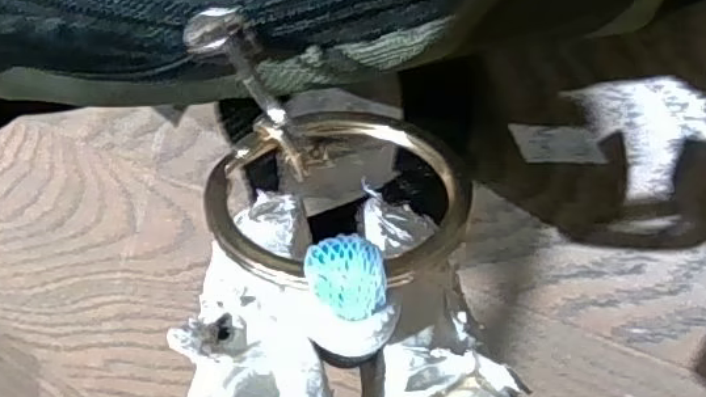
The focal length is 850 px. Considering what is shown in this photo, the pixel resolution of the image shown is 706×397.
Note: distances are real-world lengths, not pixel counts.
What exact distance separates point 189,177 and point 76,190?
7.6cm

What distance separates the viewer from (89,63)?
16.4cm

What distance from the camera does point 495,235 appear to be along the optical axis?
293mm

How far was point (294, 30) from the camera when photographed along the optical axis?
13.4cm

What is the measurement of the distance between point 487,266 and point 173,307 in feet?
0.512

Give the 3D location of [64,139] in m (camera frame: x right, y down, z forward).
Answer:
(-0.141, -0.029, 0.405)

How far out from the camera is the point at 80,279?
0.414m

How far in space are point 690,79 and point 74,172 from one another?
27.7 centimetres

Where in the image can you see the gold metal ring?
(339, 197)

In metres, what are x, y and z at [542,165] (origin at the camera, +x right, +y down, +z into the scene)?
(0.059, -0.010, 0.279)

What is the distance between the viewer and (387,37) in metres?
0.132

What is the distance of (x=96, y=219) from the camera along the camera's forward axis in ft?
1.315

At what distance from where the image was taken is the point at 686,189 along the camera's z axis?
25.8 centimetres

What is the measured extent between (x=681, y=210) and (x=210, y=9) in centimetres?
17.5

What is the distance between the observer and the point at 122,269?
39.7 centimetres
